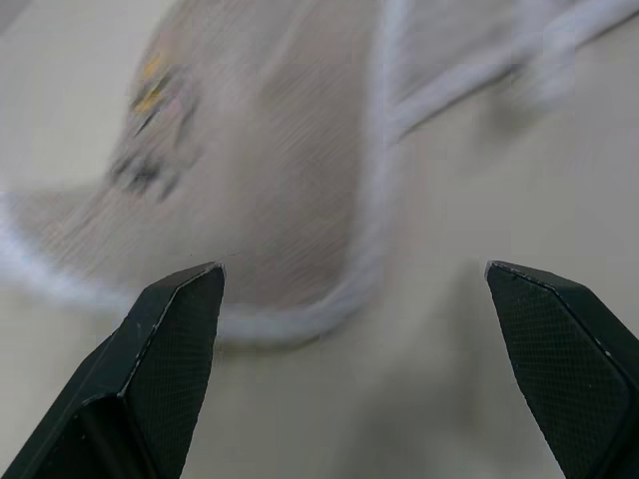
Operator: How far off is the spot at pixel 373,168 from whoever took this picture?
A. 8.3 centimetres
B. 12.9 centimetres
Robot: B
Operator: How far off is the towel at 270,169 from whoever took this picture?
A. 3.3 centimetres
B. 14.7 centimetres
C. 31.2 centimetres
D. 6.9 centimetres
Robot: B
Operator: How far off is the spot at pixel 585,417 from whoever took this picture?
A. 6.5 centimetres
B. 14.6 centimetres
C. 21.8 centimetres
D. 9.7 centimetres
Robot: A
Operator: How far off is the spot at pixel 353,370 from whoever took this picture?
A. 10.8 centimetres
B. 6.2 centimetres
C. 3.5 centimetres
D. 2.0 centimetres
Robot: A
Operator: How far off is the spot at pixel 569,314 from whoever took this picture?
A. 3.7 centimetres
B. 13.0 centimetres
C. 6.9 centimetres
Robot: C
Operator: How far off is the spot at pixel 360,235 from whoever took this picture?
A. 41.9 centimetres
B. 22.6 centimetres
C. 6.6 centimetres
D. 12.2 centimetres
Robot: D
